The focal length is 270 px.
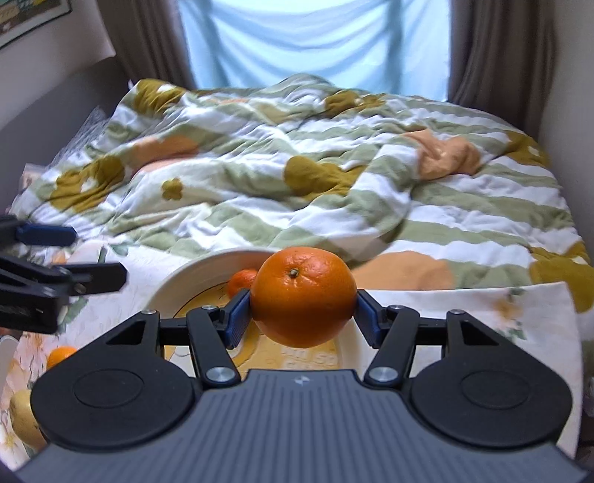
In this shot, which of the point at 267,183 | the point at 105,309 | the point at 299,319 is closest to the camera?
the point at 299,319

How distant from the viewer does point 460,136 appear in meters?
0.670

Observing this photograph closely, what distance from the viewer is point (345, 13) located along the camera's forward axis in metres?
0.947

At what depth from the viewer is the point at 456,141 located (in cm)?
64.8

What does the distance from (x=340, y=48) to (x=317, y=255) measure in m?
1.284

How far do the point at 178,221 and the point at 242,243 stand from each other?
0.673 ft

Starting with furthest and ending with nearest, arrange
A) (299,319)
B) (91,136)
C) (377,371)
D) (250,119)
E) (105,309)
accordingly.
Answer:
(91,136) > (250,119) > (105,309) > (299,319) > (377,371)

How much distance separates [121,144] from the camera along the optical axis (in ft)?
2.782

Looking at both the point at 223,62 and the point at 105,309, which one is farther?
the point at 223,62

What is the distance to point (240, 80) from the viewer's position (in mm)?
1310

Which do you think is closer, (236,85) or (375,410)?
(375,410)

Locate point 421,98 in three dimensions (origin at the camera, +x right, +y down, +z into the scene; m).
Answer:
(0.478, -0.511, 0.930)

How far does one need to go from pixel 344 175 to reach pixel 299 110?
394mm

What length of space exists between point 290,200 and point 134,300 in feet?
1.340

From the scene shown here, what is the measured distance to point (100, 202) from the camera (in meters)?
0.733

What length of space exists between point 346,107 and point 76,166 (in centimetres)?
101.6

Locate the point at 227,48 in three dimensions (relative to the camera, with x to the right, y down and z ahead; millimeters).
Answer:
(-379, -939, 1193)

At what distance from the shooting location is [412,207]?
1.867ft

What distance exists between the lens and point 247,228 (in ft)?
1.832

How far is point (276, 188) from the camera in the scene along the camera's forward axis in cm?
61.9

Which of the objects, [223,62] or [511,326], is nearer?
[511,326]

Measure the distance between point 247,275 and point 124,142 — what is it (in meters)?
0.951

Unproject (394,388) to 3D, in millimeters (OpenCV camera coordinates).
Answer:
(21, 36, 53)
